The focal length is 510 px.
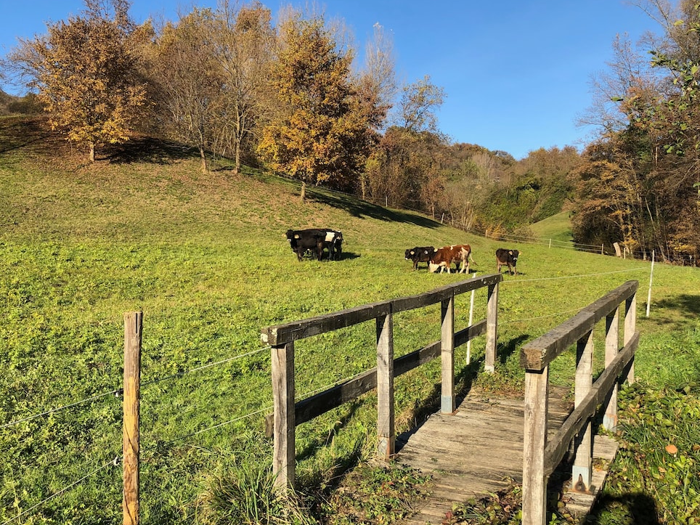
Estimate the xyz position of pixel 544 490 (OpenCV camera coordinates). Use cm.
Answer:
(115, 134, 296)

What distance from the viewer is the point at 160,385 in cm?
675

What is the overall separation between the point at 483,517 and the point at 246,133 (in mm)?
35804

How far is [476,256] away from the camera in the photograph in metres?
22.9

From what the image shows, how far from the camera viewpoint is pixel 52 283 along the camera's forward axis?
12.2 meters

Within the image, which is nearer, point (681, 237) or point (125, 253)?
point (125, 253)

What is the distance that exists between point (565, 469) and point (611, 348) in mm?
1388

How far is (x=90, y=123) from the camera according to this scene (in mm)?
27299

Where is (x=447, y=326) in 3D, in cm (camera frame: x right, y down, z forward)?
(102, 67, 529)

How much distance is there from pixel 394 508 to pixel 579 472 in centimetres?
142

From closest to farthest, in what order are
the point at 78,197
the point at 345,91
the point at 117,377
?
the point at 117,377 → the point at 78,197 → the point at 345,91

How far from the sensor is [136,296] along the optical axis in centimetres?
1180

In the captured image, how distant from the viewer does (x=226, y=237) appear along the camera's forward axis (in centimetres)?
2091

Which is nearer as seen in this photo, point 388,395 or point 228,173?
point 388,395

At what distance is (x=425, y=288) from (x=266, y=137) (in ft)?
57.6

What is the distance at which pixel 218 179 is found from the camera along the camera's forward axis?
2982 cm

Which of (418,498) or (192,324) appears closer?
(418,498)

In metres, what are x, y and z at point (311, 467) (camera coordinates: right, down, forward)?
(-0.31, 1.63, 4.07)

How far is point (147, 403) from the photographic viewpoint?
6.05m

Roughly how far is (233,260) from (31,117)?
26245mm

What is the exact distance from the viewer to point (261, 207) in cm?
2695

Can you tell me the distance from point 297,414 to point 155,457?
1910 millimetres

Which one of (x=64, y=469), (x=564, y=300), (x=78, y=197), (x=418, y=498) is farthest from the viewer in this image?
(x=78, y=197)
